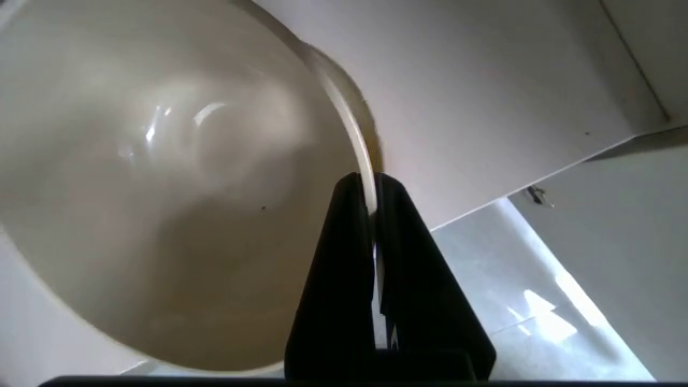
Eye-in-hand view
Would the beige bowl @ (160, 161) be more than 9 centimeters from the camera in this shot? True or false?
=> true
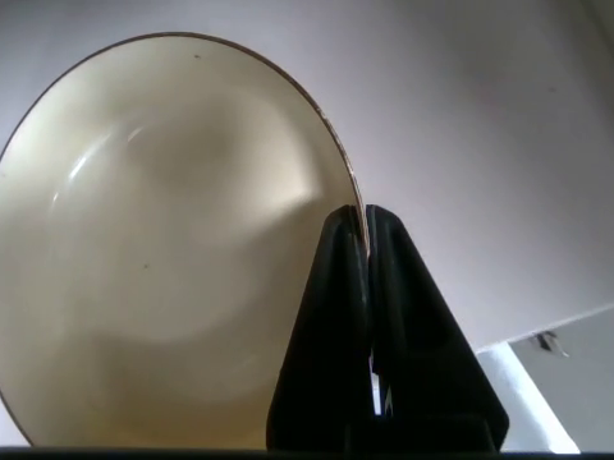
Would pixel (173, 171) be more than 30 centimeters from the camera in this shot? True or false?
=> false
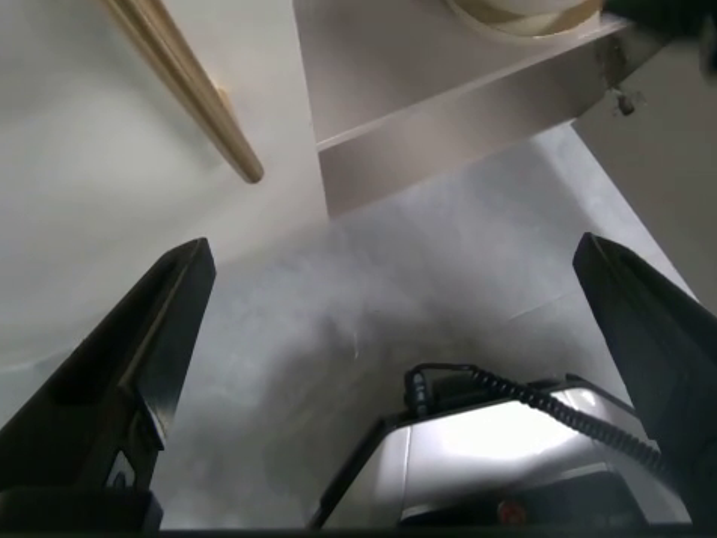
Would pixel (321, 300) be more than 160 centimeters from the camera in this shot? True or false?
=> false
